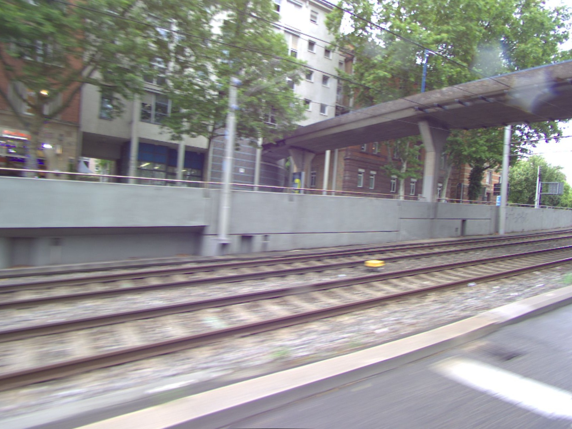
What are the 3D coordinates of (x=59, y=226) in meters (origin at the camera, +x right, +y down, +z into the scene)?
(-6.08, 0.30, 9.24)

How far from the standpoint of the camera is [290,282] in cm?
854

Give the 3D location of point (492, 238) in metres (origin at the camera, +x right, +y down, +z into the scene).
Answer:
(11.10, 1.25, 19.36)

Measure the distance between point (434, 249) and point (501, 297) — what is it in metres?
7.34

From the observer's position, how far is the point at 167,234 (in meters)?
11.7

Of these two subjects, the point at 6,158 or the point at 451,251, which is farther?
the point at 6,158

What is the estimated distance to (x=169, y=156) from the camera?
100 ft

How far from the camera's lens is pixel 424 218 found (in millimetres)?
18963

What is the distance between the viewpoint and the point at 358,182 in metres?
39.1

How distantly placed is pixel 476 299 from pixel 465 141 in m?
32.8

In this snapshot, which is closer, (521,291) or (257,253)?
(521,291)

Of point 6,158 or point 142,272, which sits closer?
point 142,272

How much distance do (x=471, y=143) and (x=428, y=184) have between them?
59.8ft

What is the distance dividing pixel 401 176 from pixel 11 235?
104 ft

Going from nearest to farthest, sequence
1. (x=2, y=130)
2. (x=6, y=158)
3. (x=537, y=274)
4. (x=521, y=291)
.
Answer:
(x=521, y=291)
(x=537, y=274)
(x=2, y=130)
(x=6, y=158)

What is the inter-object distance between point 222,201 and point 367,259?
507 cm

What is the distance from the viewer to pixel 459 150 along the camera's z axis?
3580 cm

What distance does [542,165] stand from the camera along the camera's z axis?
77.1 meters

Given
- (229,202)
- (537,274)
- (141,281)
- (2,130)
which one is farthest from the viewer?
(2,130)

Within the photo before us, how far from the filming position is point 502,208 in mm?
24498

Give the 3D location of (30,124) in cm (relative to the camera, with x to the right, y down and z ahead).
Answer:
(-1375, -462, 1848)

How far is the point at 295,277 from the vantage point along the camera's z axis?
9152 millimetres

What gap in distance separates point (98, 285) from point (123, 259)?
2834 mm
